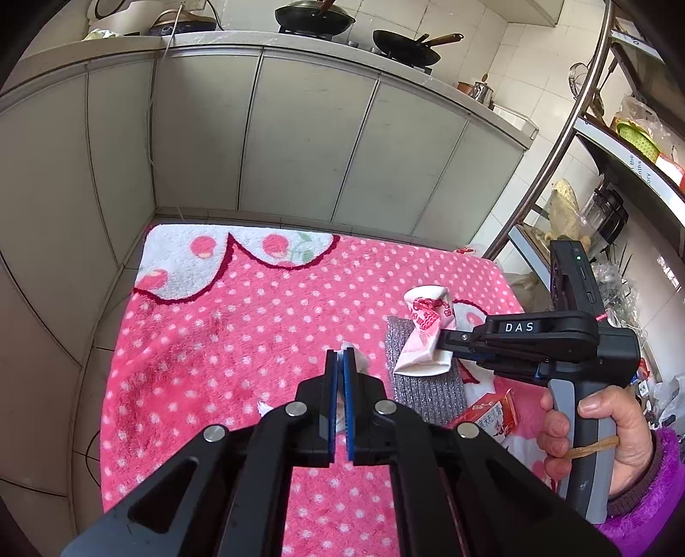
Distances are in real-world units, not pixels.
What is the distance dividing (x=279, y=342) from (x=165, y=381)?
10.4cm

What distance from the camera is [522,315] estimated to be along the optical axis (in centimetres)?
14.4

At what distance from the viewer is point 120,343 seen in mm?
160

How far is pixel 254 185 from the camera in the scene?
3.010 feet

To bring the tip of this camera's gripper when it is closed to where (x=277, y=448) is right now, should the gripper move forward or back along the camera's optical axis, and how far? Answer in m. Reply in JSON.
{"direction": "back", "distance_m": 0.071}

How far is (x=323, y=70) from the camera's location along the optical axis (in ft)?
2.04

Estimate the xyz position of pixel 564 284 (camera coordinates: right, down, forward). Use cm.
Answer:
(17.1, -0.5, 14.8)

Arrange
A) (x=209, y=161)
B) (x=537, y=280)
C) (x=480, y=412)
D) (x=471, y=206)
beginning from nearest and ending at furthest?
(x=480, y=412), (x=537, y=280), (x=209, y=161), (x=471, y=206)

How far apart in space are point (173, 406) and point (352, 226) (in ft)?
3.55

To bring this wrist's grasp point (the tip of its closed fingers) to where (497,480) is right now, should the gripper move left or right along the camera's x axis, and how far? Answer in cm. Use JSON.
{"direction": "right", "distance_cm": 4.2}

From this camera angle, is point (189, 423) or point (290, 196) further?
point (290, 196)

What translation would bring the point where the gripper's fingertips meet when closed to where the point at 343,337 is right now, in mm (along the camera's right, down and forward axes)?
(4, 8, 113)

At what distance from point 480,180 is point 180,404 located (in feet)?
4.23

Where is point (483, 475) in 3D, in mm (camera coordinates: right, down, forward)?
(35, 45, 46)

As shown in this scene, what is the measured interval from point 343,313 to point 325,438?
0.19m

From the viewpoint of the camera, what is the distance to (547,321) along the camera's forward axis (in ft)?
0.43

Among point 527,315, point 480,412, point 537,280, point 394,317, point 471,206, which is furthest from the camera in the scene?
point 471,206

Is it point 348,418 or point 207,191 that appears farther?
point 207,191

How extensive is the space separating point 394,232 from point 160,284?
111.8cm

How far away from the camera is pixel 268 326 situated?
0.746ft

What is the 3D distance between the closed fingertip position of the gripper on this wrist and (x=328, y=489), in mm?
109

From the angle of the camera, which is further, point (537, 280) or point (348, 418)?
point (537, 280)

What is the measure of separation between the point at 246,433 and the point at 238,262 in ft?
0.72

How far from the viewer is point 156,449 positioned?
0.413 feet

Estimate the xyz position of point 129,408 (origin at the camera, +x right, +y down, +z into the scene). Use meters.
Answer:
(-0.154, 0.085, 0.133)

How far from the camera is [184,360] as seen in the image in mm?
179

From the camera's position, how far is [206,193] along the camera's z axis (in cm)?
89.8
